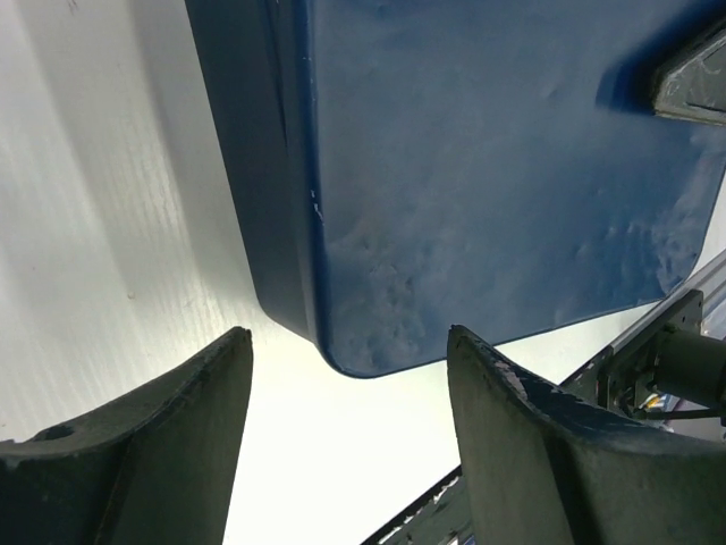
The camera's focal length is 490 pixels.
Out of the spot at pixel (217,318) and the spot at pixel (427,446), which one is the farther away?
The spot at pixel (427,446)
Estimate how far from the lens the spot at pixel (461,243) is. Give it in millimeters. No need to be exact.
177 mm
So how far away from us is the spot at pixel (475,36) in this picture in millimeters? No need to be exact.
150 mm
How far is the spot at pixel (408,78) from where the picture was taken in millimeters? No need to be exact.
146 mm
Work out which of the spot at pixel (58,263) and the spot at pixel (607,380) is closer to the camera.
The spot at pixel (58,263)
How distant is the spot at pixel (58,263) from the spot at pixel (607,380) in millimeters? No need to be exact.
415 mm
So how far is the spot at pixel (475,36) from the spot at pixel (408,78) in millimeters? No need to be exact.
26 mm
